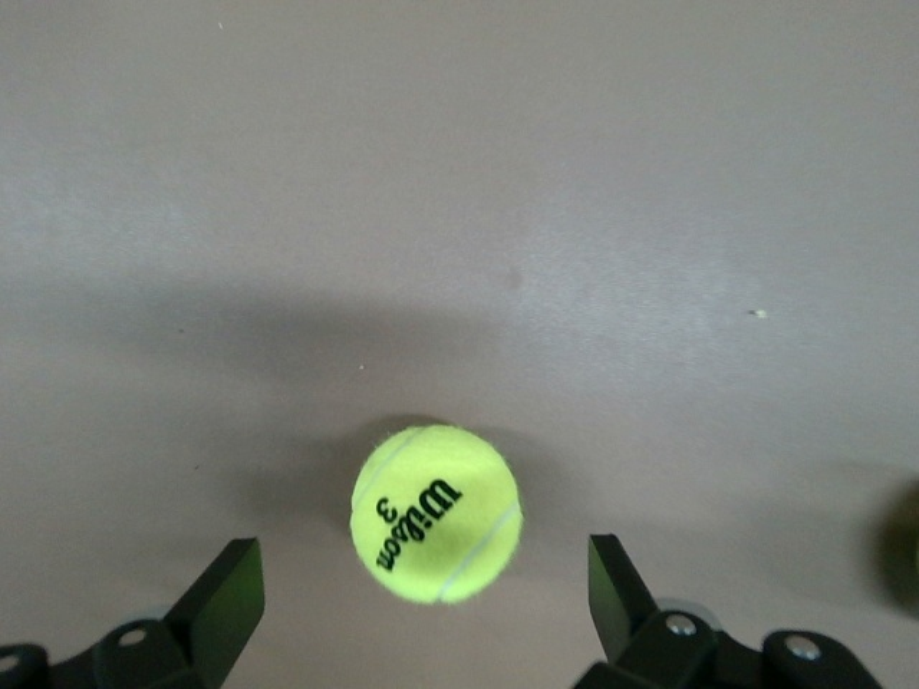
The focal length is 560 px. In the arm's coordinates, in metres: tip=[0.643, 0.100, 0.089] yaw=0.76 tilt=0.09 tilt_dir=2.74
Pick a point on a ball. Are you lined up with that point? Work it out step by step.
Ball: at (435, 501)
Where the gripper would land: (433, 519)
Gap right in the image ≈ 0.001 m
Gap up in the image ≈ 0.005 m
Image right, in the arm's axes = (cos(yaw), sin(yaw)) = (cos(0.76), sin(0.76)) = (0.725, 0.689)
Image up, in the arm's axes = (-sin(yaw), cos(yaw)) = (-0.689, 0.725)
Move = gap right × image right + gap up × image up = 0.001 × (0.725, 0.689) + 0.005 × (-0.689, 0.725) = (-0.003, 0.004) m
Target = tip + move = (0.643, 0.100) + (-0.003, 0.004) = (0.640, 0.104) m
Length of the move = √((-0.003)² + 0.004²) = 0.005 m
Lined up (within 0.02 m)? 0.005 < 0.02, so yes
